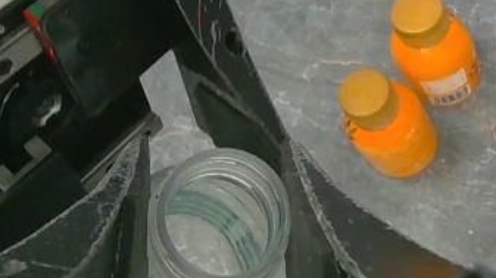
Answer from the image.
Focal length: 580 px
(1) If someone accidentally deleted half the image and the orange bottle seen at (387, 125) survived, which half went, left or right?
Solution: left
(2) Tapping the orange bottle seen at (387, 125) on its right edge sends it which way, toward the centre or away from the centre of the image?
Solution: toward the centre
